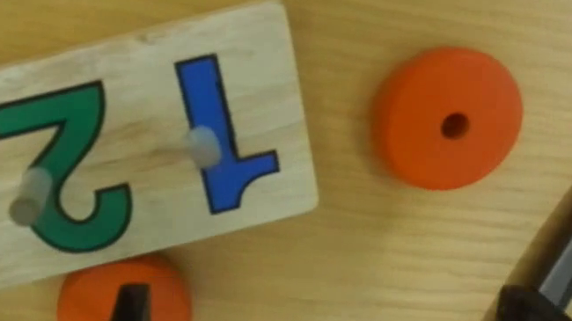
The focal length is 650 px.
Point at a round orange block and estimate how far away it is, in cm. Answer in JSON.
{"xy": [449, 98], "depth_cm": 15.7}
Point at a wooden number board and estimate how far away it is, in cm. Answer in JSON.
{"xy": [89, 112], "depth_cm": 15.4}
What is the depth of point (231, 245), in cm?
18.1
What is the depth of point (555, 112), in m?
0.172
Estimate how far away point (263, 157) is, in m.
0.162
